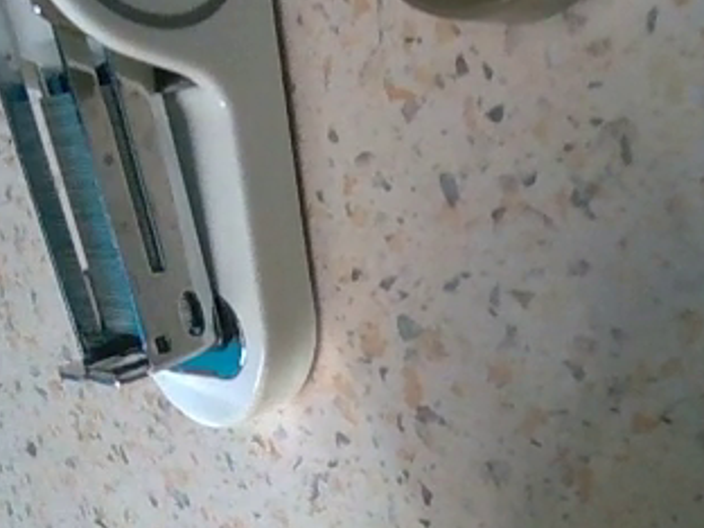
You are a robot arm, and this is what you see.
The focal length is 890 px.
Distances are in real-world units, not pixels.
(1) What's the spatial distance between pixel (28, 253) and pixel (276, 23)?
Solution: Looks like 7.4 cm.
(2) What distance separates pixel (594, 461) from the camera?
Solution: Somewhere near 7.6 cm.
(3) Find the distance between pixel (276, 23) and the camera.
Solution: 9.8 cm, roughly.
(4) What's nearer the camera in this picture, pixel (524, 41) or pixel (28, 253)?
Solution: Pixel (524, 41), by the look of it.
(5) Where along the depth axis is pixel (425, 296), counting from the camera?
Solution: It's 8.8 cm away.
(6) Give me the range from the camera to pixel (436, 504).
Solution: Around 9.2 cm.
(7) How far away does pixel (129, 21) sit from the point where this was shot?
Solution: 8.5 cm.
